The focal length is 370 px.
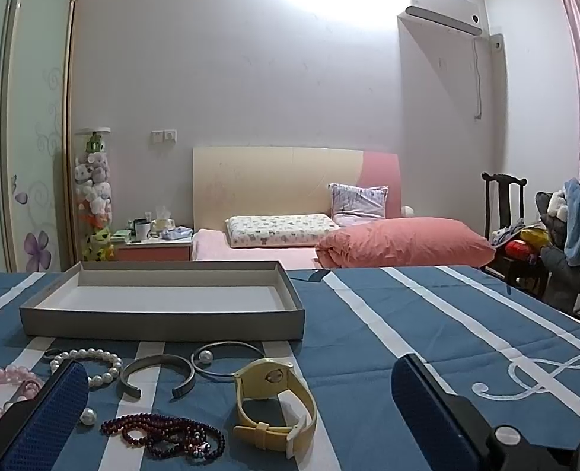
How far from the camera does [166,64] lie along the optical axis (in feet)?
7.181

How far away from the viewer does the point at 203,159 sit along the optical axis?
230.1 cm

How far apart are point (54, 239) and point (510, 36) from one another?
3.905 meters

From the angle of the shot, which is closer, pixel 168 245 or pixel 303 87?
pixel 168 245

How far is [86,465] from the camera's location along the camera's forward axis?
174 mm

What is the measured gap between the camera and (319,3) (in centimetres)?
234.1

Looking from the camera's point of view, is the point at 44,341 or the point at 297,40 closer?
the point at 44,341

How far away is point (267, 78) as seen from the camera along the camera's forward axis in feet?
7.745

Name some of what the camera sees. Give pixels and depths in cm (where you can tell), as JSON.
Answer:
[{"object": "silver cuff", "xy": [158, 375], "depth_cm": 29.6}, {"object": "nightstand", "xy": [155, 247], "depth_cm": 203.3}, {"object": "yellow watch", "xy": [275, 407], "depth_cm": 26.5}, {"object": "pink pillow", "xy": [404, 242], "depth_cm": 139.0}, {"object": "dark red bead string", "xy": [164, 436]}, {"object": "thin bangle", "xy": [229, 357]}]

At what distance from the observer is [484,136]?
2.827 meters

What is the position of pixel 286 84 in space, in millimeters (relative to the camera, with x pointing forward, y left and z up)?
(2395, 0, 1045)

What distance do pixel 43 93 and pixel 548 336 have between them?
2391mm

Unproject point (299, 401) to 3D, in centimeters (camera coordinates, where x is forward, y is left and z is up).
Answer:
(27.5, -1.1, -13.3)

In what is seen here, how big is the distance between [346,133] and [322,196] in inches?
19.70

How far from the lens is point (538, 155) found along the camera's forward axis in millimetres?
2366

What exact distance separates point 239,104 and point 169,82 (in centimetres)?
50.0

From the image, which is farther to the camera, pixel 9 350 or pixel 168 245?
pixel 168 245

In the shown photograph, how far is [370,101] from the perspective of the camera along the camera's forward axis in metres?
2.546
